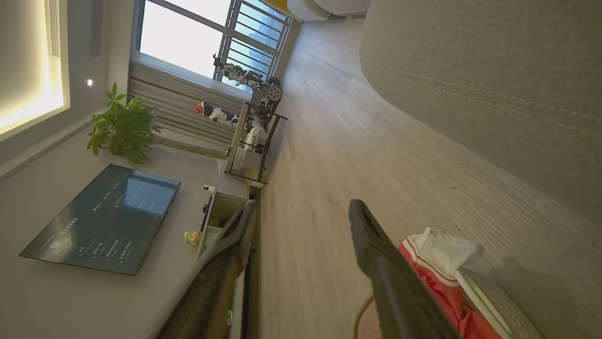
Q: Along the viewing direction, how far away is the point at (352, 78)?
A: 1.22 m
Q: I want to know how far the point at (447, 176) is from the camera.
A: 0.56 m
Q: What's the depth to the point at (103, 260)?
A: 1.86 m
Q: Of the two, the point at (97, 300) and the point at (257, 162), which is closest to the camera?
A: The point at (97, 300)
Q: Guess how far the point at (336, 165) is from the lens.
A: 1.14 m
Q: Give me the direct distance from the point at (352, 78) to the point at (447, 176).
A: 0.83 m
